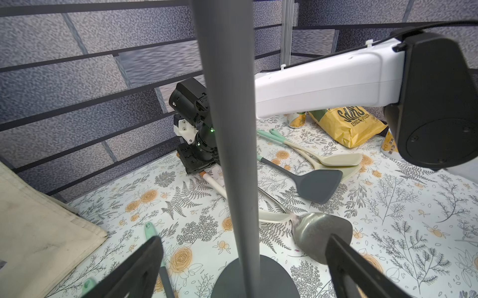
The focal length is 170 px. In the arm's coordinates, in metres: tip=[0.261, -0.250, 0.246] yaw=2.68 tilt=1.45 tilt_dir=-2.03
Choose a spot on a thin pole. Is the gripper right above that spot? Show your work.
Thin pole: pixel (223, 18)
Spot straight below the gripper: below the picture
Offset right in the picture ≈ 0.004 m
Offset up in the picture ≈ 0.009 m
Picture right, in the arm's axes = (cos(yaw), sin(yaw)) = (cos(2.68), sin(2.68)) = (-0.895, 0.445)
Picture up, in the arm's axes = (-sin(yaw), cos(yaw)) = (-0.445, -0.895)
Move = offset right * picture right + offset up * picture up = 0.004 * (-0.895, 0.445) + 0.009 * (-0.445, -0.895) = (-0.008, -0.006) m
Target = tip + move = (0.261, -0.250) + (-0.008, -0.006) = (0.253, -0.256) m
Length of the move = sqrt((-0.008)^2 + (-0.006)^2) = 0.010 m
Lined up (within 0.02 m)? 0.010 < 0.02, so yes
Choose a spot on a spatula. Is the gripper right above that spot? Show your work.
Spatula: pixel (316, 184)
Spot straight below the gripper: below the picture
Offset right in the picture ≈ 0.155 m
Offset up in the picture ≈ 0.226 m
Picture right, in the arm's axes = (cos(yaw), sin(yaw)) = (cos(2.68), sin(2.68)) = (-0.895, 0.445)
Picture up, in the arm's axes = (-sin(yaw), cos(yaw)) = (-0.445, -0.895)
Move = offset right * picture right + offset up * picture up = 0.155 * (-0.895, 0.445) + 0.226 * (-0.445, -0.895) = (-0.239, -0.133) m
Target = tip + move = (0.261, -0.250) + (-0.239, -0.133) = (0.022, -0.383) m
Length of the move = sqrt((-0.239)^2 + (-0.133)^2) = 0.274 m
Lined up (within 0.02 m)? 0.274 >= 0.02, so no
